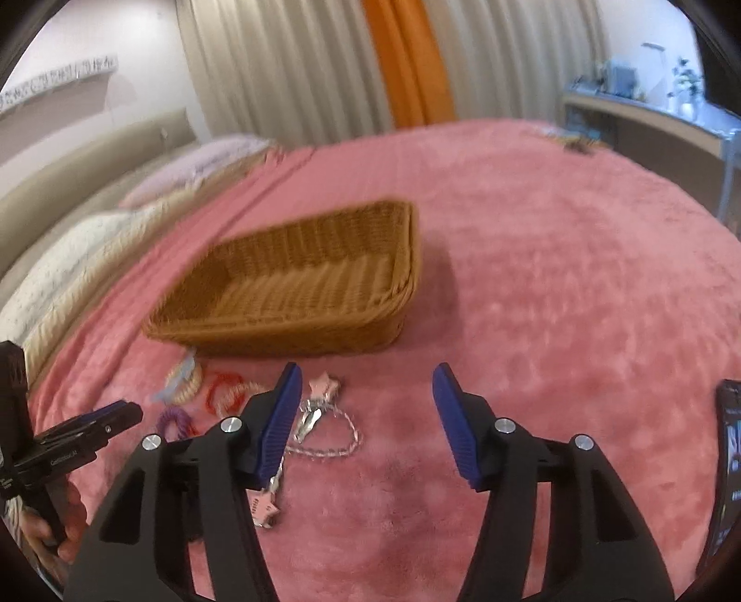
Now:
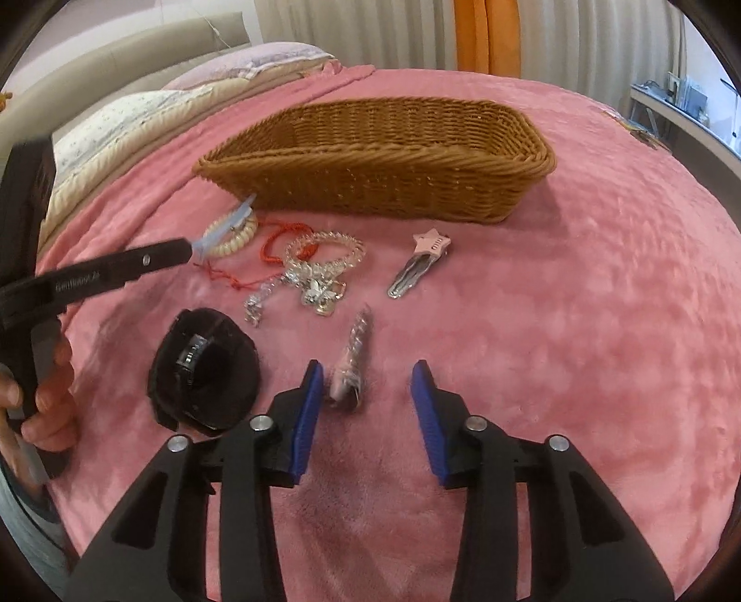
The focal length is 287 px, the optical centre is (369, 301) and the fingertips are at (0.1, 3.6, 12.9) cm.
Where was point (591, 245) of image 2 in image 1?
[489, 339]
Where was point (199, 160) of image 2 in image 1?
[148, 319]
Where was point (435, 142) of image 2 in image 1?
[344, 256]
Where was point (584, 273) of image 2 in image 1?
[475, 379]
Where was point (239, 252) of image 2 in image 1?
[192, 399]
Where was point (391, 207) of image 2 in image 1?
[296, 350]
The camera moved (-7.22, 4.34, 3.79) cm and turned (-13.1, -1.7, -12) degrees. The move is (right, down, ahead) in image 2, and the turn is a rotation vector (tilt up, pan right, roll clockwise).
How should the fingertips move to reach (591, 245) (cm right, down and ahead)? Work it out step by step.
Same point in image 1: (489, 339)
Lens distortion: too large to triangulate
Depth ≈ 16.4 cm
Right of the camera ≈ 16.6 cm
Down from the camera ≈ -4.2 cm
Offset = (right, down, depth) − fingertips = (16.6, -4.2, 16.4) − (0.1, 3.6, 12.9) = (16.5, -7.8, 3.5) cm
Between the fingers? no
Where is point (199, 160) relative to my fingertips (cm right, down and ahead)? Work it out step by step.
Same point in image 1: (148, 319)
Lens distortion: too large to triangulate
Depth ≈ 20.1 cm
Right of the camera ≈ -15.2 cm
Down from the camera ≈ -12.6 cm
Offset = (right, down, depth) − fingertips = (-15.2, -12.6, 20.1) − (0.1, 3.6, 12.9) = (-15.3, -16.2, 7.2) cm
Between the fingers? no
